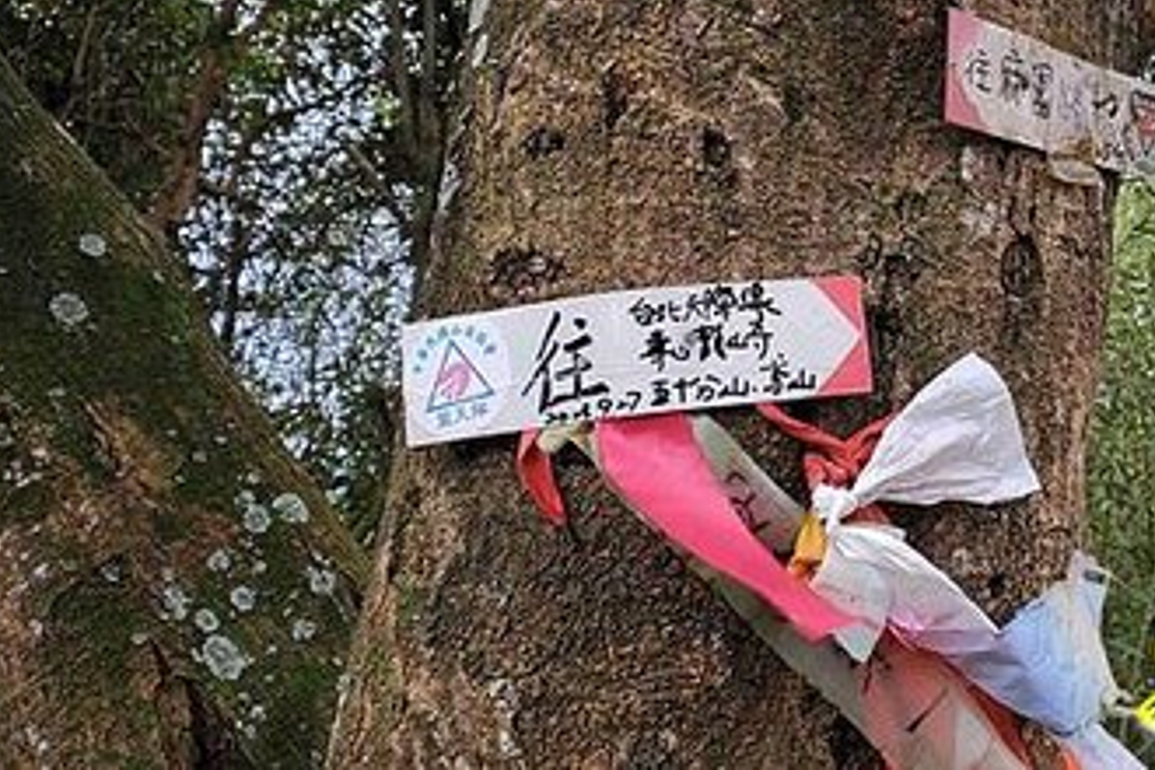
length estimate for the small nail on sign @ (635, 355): 20 cm
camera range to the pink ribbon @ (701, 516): 119 cm
